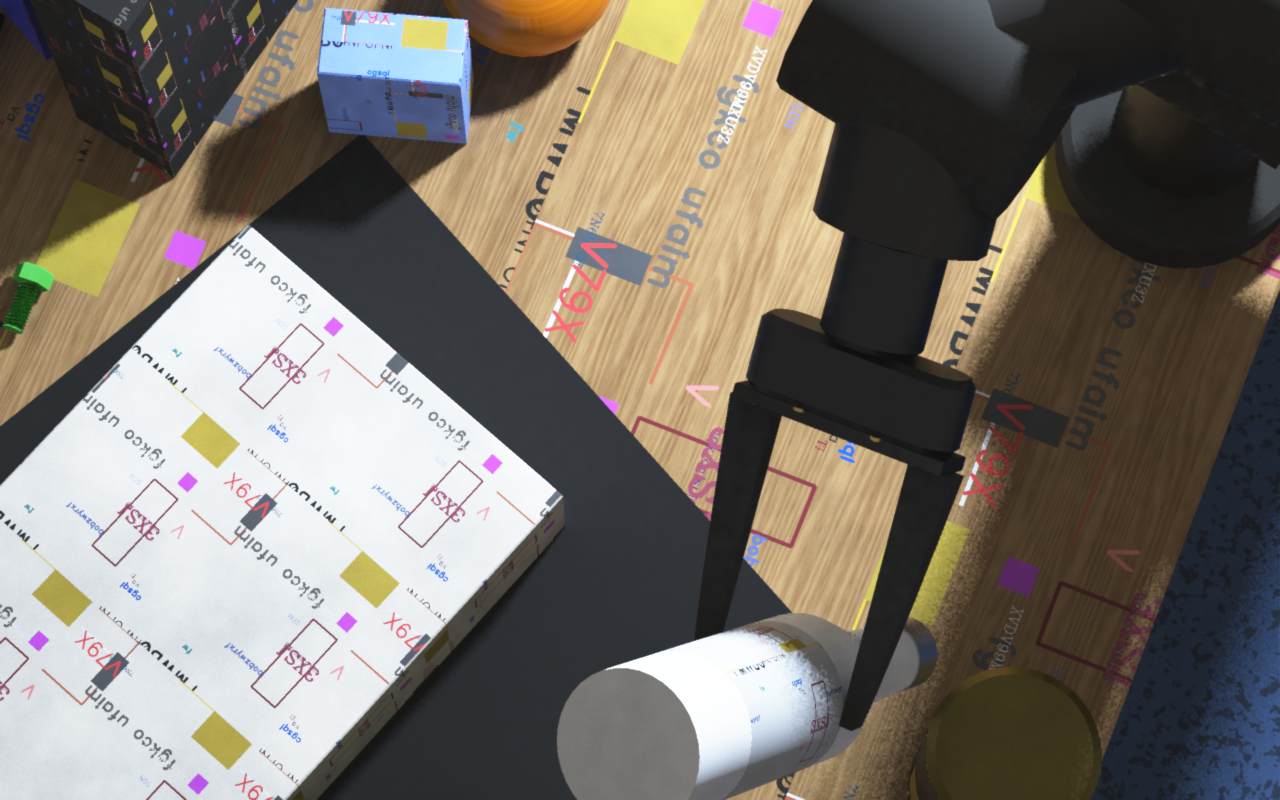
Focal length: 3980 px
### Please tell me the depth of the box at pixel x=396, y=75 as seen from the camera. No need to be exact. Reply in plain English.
Roughly 177cm from the viewpoint.

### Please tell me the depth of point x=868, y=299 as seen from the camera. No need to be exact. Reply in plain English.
Roughly 149cm from the viewpoint.

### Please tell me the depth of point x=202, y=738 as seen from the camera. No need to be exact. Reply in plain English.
Roughly 171cm from the viewpoint.

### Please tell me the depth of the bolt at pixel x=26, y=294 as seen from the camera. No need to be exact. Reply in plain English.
Roughly 181cm from the viewpoint.

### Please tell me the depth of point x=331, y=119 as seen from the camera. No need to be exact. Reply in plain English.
Roughly 183cm from the viewpoint.

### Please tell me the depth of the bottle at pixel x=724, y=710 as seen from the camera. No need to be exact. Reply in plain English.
Roughly 146cm from the viewpoint.

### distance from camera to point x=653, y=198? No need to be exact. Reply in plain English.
Point x=653, y=198 sits about 184cm away.

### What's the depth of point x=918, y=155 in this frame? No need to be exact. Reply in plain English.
Close to 146cm.

